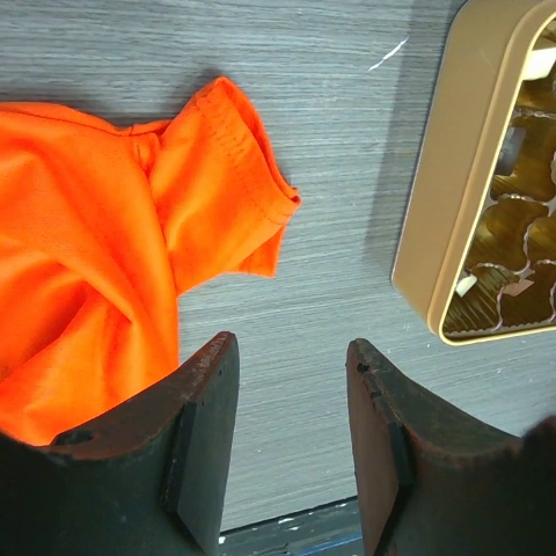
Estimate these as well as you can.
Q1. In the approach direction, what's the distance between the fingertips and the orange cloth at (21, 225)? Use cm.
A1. Approximately 6.8 centimetres.

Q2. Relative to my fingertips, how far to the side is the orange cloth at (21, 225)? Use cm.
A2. Left 11.3 centimetres.

